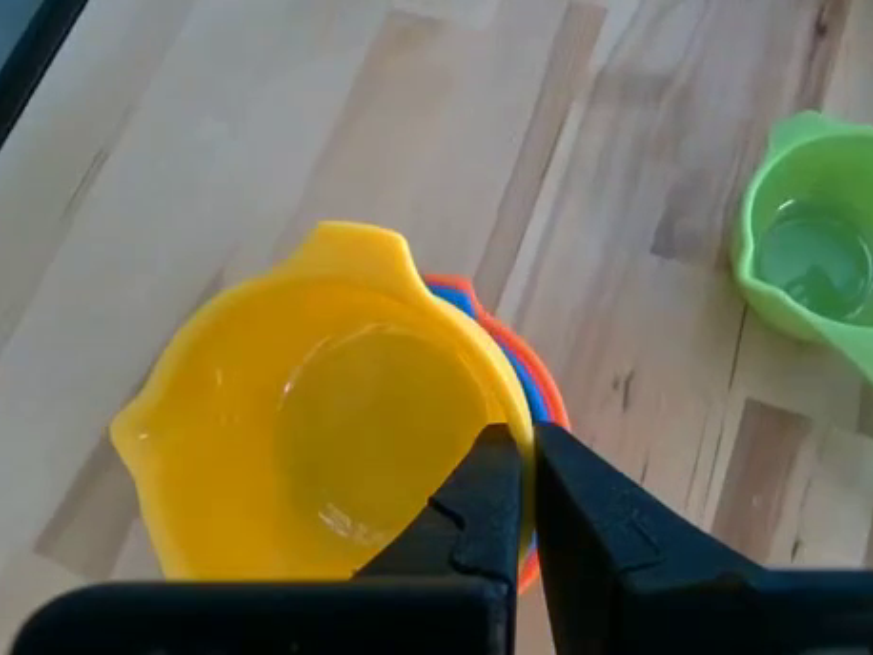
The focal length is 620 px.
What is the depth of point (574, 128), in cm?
23.6
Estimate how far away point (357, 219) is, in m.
0.24
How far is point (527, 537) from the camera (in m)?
0.09
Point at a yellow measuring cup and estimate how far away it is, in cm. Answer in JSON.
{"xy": [330, 383], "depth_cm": 12.8}
